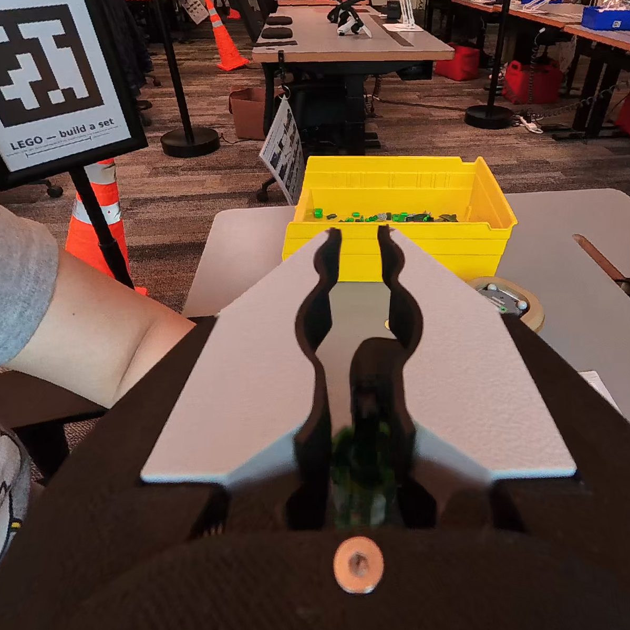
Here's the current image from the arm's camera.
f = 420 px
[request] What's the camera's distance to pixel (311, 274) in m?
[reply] 0.11 meters
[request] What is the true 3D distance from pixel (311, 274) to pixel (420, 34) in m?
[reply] 2.15 meters
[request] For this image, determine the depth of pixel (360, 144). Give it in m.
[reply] 1.76 meters
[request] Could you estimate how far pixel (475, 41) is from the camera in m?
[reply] 4.16 meters
